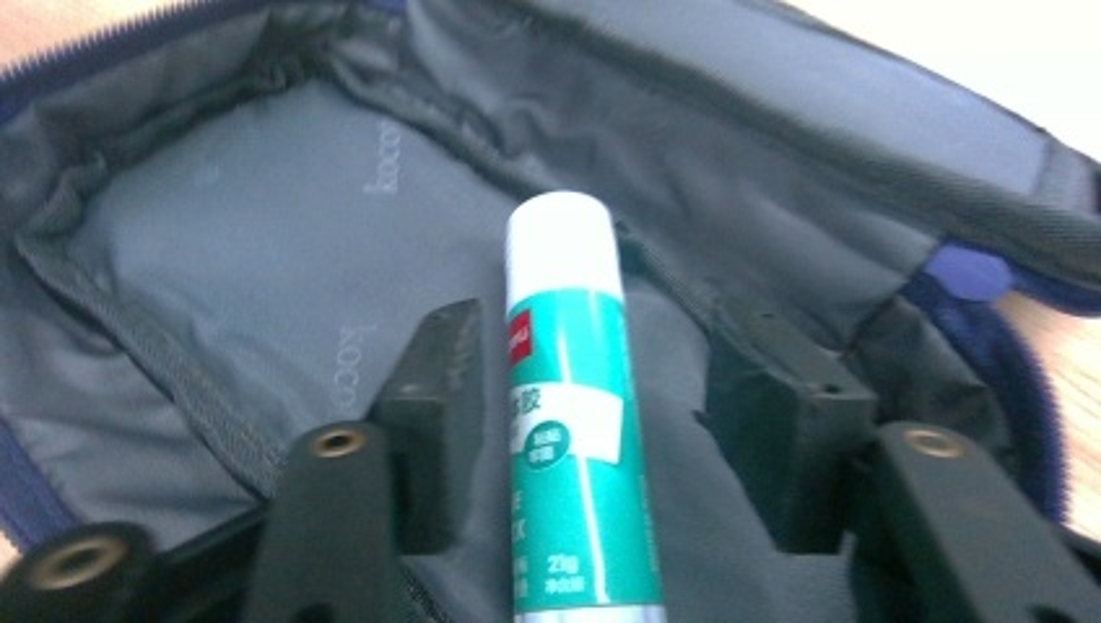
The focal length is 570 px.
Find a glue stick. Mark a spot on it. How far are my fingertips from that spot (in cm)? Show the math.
Where the fingertips would meet: pixel (594, 344), depth ≈ 11.2 cm
Glue stick: pixel (585, 577), depth ≈ 7.5 cm
Forward = object depth - fingertip depth = 7.5 - 11.2 = -3.7 cm
Right of the fingertips ≈ -0.4 cm
Down from the fingertips ≈ 2.9 cm
Distance = √(forward² + right² + down²) = √((-3.7)² + (-0.4)² + 2.9²) = 4.7 cm
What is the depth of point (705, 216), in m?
0.14
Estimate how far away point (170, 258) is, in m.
0.14
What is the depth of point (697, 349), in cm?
13.4
